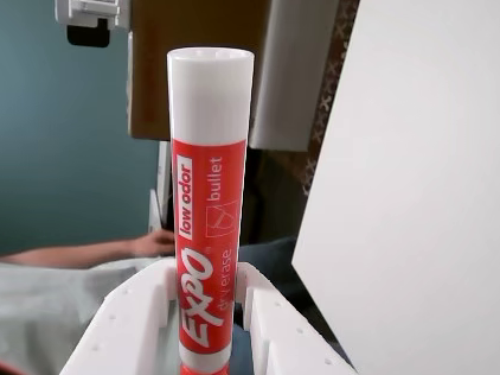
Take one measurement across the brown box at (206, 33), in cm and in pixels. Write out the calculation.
True size ≈ 25.2 cm
Edges: (131, 31), (263, 35)
Size in pixels = √((263 − 131)² + (35 − 31)²) = 132 px
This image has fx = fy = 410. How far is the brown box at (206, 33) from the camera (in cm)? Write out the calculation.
Distance = focal length × true size / size in pixels = 410 × 25.2 / 132 = 78.3 cm
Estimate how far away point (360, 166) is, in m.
0.407
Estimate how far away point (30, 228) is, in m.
3.386
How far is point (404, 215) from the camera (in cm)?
34.3
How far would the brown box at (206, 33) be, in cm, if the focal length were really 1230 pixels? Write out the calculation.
Distance = focal length × true size / size in pixels = 1230 × 25.2 / 132 = 234.8 cm
